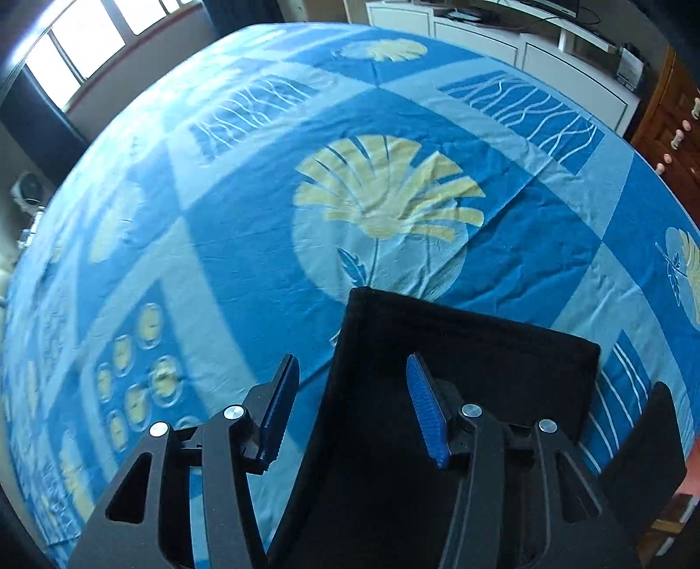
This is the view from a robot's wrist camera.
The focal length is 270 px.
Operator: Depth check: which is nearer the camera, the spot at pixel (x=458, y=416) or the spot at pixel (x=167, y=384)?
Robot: The spot at pixel (x=458, y=416)
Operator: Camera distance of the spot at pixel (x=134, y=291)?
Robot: 19.3 centimeters
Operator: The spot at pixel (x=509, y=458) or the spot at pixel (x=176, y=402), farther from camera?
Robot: The spot at pixel (x=176, y=402)
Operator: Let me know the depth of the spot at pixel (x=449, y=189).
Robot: 16.7 centimeters
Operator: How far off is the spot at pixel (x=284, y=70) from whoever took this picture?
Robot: 30.6 centimeters
